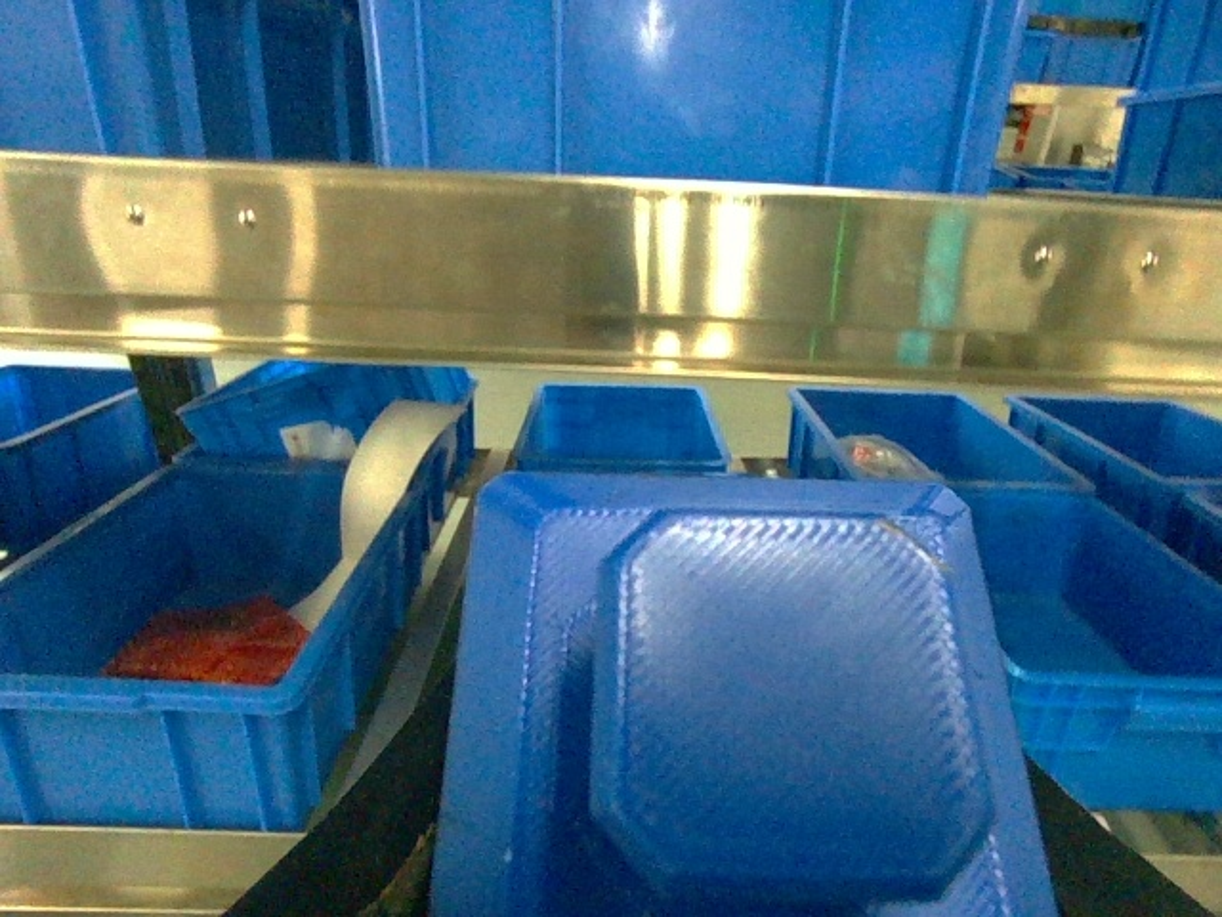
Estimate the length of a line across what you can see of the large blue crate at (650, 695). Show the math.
Actual span ≈ 4.5 cm
Edge pixels: (455, 695), (1005, 695)
Span in the image = 1005 − 455 = 550 px
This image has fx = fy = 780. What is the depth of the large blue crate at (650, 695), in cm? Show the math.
Depth = focal length × actual span / span in the image = 780 × 4.5 / 550 = 6.4 cm
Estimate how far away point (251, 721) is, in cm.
59.2
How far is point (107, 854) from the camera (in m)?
0.63
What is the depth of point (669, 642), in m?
0.06
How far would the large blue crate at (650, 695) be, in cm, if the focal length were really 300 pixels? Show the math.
Depth = focal length × actual span / span in the image = 300 × 4.5 / 550 = 2.5 cm
